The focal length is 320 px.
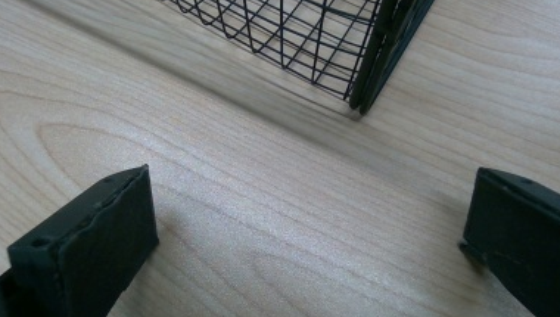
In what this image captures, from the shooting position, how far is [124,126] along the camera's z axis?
0.124 meters

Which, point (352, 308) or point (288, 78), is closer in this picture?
point (352, 308)

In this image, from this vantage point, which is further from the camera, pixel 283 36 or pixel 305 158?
pixel 283 36

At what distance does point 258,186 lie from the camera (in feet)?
0.371

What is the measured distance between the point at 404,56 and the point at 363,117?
4.1 cm

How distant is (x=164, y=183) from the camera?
4.47 inches

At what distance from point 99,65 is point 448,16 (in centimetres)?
16.5

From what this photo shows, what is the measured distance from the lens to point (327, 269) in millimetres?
100

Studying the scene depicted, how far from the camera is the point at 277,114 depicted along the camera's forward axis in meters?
0.128

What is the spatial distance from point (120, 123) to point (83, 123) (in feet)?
0.047

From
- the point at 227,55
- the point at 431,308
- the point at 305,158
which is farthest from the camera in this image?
the point at 227,55

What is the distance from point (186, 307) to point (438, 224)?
0.085 metres

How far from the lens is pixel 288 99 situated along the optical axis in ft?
0.432

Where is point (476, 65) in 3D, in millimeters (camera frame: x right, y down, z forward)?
(88, -41, 141)

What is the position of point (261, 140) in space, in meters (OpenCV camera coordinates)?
(-0.007, -0.007, 0.122)

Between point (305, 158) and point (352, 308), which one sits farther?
point (305, 158)

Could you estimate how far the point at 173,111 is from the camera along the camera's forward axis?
5.02 inches

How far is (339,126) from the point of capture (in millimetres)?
126

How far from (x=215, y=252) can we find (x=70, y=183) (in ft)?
0.191

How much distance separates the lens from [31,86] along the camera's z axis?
0.433ft

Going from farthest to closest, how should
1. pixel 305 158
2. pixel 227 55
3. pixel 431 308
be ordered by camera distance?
pixel 227 55, pixel 305 158, pixel 431 308

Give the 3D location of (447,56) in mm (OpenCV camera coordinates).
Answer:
(76, -46, 144)

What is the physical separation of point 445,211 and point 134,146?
11.4 centimetres
